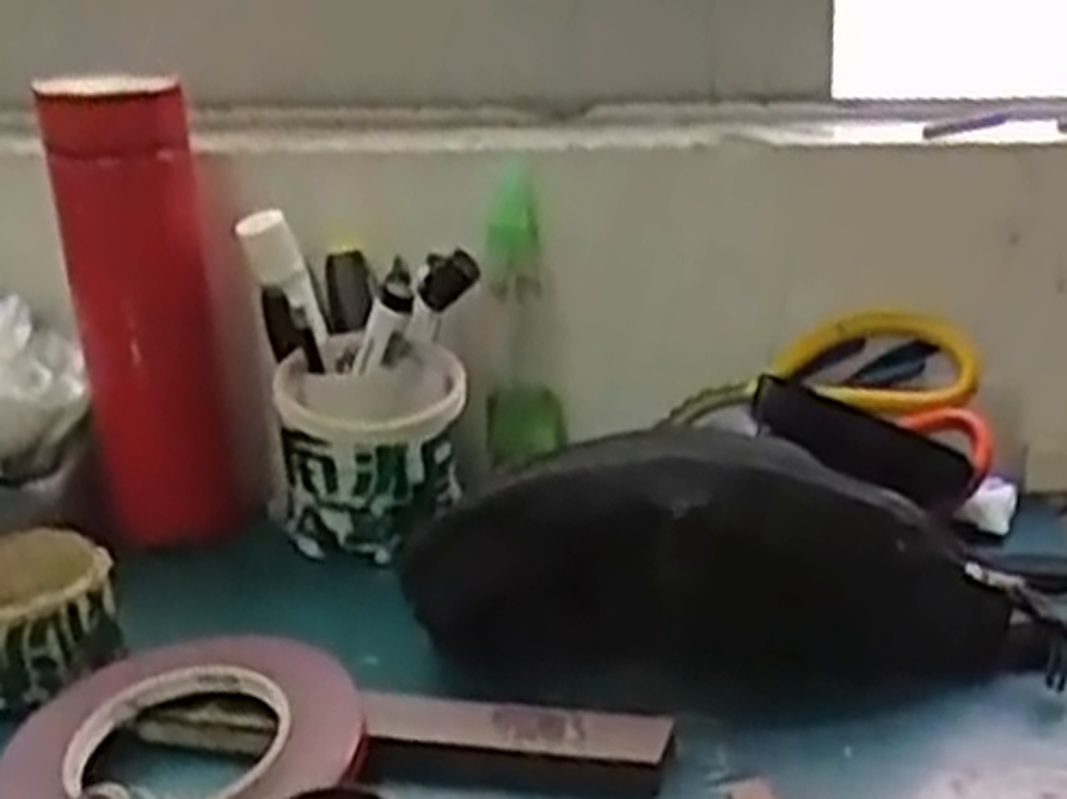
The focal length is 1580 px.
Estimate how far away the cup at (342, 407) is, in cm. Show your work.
Endpoints: (287, 221), (290, 540)
Actual size ≈ 15.3 cm
Apparent size = sqrt((290 - 287)^2 + (540 - 221)^2) = 319 px
Distance = focal length * actual size / apparent size = 1580 * 15.3 / 319 = 75.8 cm
